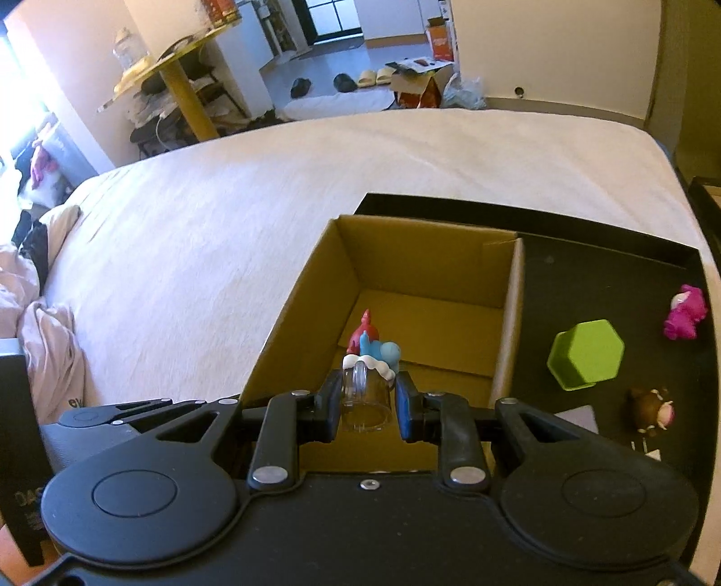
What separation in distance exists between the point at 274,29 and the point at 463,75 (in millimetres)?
2253

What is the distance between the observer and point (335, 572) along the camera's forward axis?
0.035 meters

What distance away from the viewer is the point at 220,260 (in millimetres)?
444

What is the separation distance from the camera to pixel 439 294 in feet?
1.030

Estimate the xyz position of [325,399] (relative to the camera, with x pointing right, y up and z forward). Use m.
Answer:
(-0.014, -0.032, 0.103)

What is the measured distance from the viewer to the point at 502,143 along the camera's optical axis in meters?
0.448

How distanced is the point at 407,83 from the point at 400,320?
4.618ft

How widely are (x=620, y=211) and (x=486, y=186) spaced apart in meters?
0.186

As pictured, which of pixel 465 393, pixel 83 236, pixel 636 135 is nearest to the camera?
pixel 465 393

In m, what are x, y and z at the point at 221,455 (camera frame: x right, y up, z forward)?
(-0.034, -0.036, 0.066)

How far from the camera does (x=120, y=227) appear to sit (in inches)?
24.39

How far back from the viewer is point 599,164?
0.379 m

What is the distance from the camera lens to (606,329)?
216 mm

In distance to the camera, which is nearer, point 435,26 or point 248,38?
point 435,26

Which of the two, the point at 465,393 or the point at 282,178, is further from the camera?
the point at 282,178

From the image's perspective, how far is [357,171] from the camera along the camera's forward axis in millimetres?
482

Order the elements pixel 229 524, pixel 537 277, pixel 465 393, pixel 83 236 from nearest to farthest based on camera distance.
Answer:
1. pixel 229 524
2. pixel 465 393
3. pixel 537 277
4. pixel 83 236

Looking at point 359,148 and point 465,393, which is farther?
point 359,148

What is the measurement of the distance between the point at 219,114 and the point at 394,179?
1555 millimetres

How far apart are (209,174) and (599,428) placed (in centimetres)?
75.3

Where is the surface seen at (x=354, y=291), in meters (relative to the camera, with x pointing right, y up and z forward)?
(-0.015, 0.008, 0.336)

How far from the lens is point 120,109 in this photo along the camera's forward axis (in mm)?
1185

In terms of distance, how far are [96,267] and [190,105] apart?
2.235 ft
